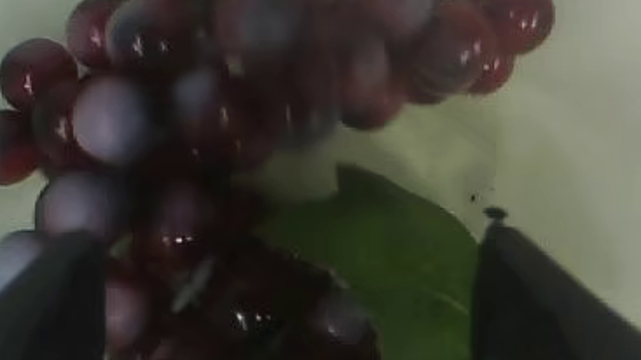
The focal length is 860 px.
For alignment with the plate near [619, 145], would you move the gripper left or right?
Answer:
right
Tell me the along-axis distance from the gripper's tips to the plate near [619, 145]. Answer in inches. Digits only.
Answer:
4.3
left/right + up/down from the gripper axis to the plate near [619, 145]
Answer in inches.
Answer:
right: 3.6; down: 1.3
